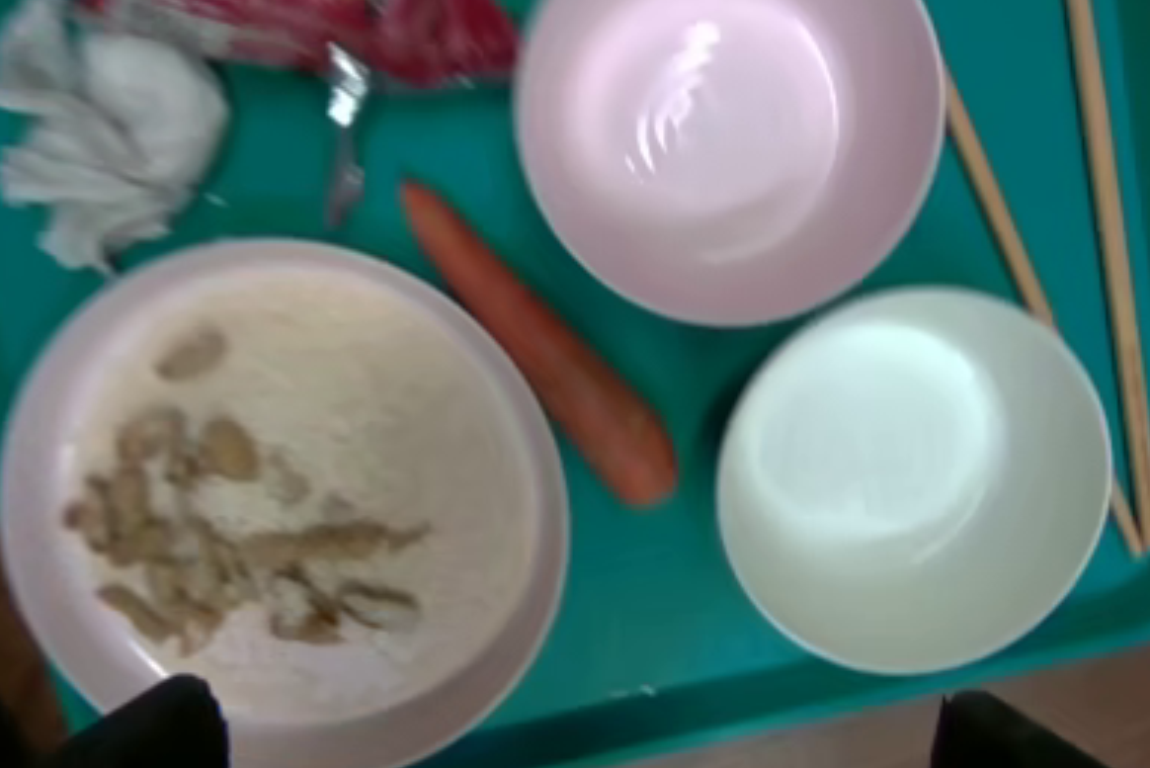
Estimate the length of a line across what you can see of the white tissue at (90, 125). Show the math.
Physical size ≈ 5.8 cm
Opposite edges: (51, 210), (132, 35)
Apparent size = √((132 − 51)² + (210 − 35)²) = 193 px
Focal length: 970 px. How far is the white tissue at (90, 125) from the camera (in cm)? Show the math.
Distance from the camera = focal length × physical size ÷ apparent size = 970 × 5.8 ÷ 193 = 29.2 cm
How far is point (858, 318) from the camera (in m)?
0.299
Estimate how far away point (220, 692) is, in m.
0.344
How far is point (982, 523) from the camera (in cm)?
32.5
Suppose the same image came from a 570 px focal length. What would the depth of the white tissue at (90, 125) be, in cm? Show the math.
Distance from the camera = focal length × physical size ÷ apparent size = 570 × 5.8 ÷ 193 = 17.1 cm
